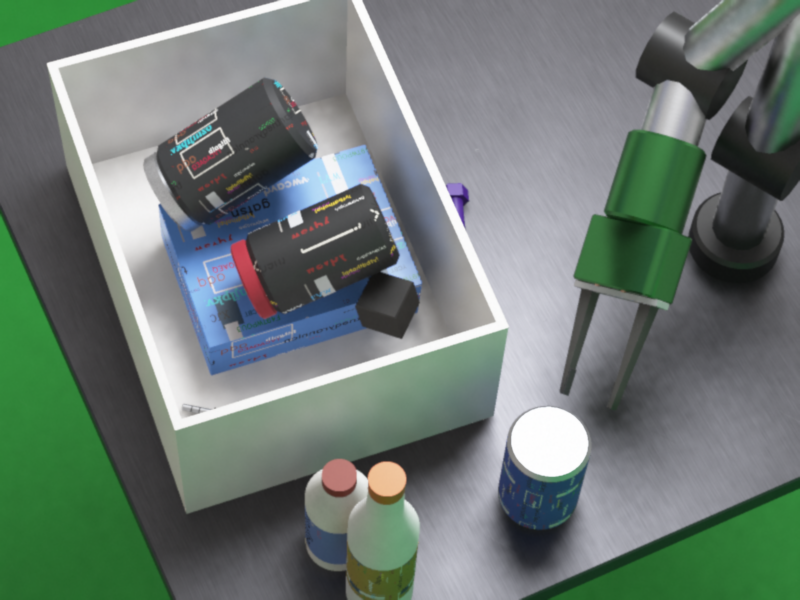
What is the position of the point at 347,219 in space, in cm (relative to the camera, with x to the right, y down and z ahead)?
(-4.6, -7.1, 179.6)

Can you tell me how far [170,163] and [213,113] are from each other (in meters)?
0.060

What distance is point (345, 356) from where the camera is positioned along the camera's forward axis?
6.304 ft

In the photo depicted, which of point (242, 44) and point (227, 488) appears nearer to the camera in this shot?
point (227, 488)

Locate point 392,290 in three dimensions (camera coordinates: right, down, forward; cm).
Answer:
(-0.7, -0.9, 183.7)

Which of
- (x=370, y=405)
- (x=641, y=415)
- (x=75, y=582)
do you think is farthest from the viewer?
(x=75, y=582)

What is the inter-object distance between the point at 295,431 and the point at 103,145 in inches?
15.89

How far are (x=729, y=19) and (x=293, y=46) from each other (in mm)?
462

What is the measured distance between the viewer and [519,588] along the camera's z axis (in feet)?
5.948

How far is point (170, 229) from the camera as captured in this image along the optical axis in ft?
6.244

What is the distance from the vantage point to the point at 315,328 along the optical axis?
1.896 m

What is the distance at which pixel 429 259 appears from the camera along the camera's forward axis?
1.930 m

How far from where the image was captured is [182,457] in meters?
1.739

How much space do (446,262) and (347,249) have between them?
0.115 m

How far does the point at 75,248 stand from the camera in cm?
197.4

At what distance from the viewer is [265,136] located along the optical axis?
1816 mm

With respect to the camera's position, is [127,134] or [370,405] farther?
[127,134]
